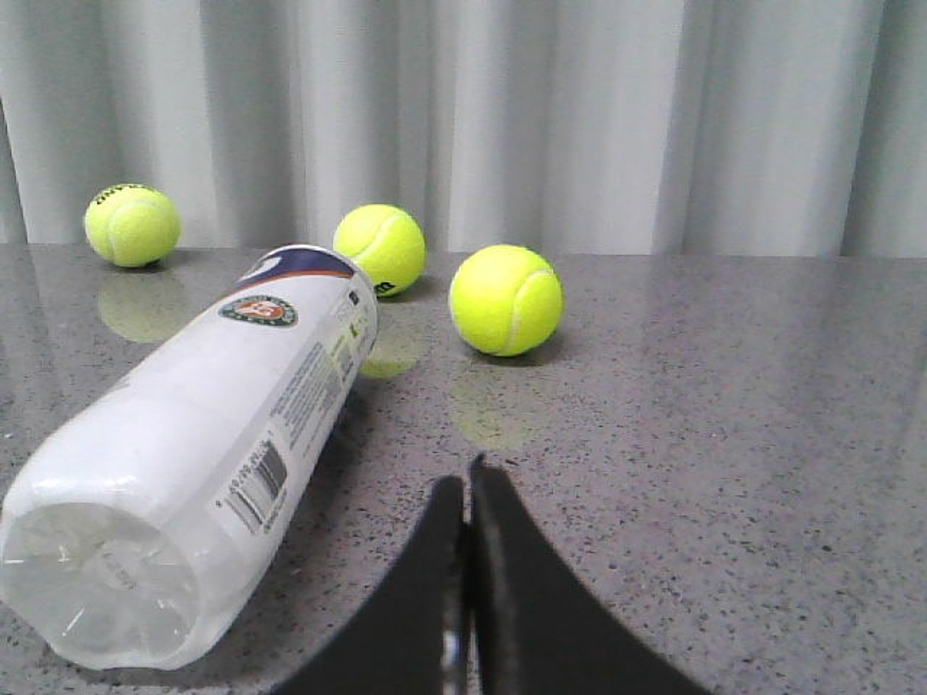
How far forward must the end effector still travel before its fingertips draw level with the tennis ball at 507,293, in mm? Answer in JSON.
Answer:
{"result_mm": 284}
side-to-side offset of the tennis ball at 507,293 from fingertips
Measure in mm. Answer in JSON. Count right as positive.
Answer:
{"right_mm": 22}
